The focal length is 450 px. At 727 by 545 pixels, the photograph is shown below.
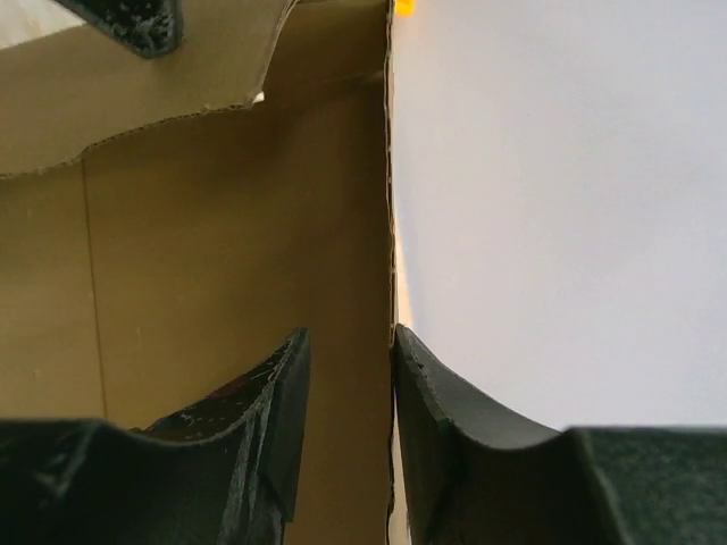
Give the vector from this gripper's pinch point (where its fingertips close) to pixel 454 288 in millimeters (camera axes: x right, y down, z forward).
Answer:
(141, -1, 522)

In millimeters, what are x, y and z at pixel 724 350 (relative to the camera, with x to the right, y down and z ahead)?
(441, 91, 538)

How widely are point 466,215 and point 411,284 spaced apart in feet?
0.46

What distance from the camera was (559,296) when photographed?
0.61 metres

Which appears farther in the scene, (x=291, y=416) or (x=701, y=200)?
(x=701, y=200)

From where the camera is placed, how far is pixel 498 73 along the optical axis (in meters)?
0.54

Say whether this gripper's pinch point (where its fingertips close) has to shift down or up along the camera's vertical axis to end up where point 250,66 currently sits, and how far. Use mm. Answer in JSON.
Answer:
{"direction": "up", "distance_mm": 74}

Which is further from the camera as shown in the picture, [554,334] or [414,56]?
[554,334]

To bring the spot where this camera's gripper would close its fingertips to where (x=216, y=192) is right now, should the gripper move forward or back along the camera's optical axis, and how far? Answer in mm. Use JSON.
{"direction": "forward", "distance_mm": 64}

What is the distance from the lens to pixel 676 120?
48.2cm

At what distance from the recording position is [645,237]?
534 millimetres

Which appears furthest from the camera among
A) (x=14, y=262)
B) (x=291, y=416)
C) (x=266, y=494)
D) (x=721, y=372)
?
(x=721, y=372)

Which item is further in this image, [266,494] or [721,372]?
[721,372]

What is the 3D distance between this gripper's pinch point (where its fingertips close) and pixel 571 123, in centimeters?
49.8

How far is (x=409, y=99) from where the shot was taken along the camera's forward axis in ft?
1.97

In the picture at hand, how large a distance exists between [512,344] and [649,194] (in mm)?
269

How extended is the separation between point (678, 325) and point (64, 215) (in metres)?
0.65

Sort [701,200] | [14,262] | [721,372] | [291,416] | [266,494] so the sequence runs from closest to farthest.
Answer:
[266,494] < [291,416] < [14,262] < [701,200] < [721,372]

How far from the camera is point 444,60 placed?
0.56 m

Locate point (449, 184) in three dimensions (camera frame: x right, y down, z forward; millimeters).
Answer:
(120, -128, 620)

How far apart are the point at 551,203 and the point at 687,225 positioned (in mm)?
151

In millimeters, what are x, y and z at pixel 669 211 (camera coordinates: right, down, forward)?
(358, -75, 514)

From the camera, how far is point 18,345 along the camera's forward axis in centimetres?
23.5

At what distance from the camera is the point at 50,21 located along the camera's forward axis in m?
0.23

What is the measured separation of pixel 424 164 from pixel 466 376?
34.1 cm

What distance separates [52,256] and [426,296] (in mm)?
535

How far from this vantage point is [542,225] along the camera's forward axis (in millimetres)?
584
